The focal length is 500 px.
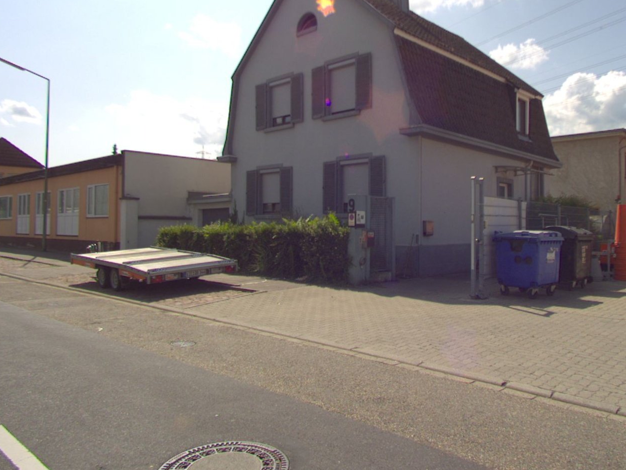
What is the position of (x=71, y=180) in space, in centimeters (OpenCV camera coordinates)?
(-1096, -248, 2399)

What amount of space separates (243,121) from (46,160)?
12.1 m

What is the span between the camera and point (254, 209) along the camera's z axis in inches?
741

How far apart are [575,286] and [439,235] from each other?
4.26 metres

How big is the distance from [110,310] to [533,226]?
9.98 meters

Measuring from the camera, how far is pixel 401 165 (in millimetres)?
13986

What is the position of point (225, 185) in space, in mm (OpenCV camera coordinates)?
(-3972, -2249, 23523)

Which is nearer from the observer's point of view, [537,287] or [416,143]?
[537,287]

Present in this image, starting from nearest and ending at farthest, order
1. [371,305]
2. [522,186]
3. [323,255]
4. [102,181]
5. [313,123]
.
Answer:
1. [371,305]
2. [323,255]
3. [313,123]
4. [522,186]
5. [102,181]

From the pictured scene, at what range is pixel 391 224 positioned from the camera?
12.6 m

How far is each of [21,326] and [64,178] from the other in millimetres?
16681

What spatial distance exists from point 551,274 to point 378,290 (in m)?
4.03

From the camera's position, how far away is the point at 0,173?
43991 millimetres

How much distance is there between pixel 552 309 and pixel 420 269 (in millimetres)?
4050

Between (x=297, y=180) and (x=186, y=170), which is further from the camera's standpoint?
(x=186, y=170)

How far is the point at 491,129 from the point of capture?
1701 cm

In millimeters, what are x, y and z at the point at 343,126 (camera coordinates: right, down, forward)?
(998, -3386, 15825)

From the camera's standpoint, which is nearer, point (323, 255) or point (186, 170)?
point (323, 255)

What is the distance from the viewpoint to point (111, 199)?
21188 millimetres

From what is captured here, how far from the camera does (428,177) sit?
45.5 ft

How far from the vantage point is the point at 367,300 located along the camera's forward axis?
11.6 metres

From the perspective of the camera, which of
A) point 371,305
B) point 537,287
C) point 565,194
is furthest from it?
point 565,194

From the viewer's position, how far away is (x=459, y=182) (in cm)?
1503
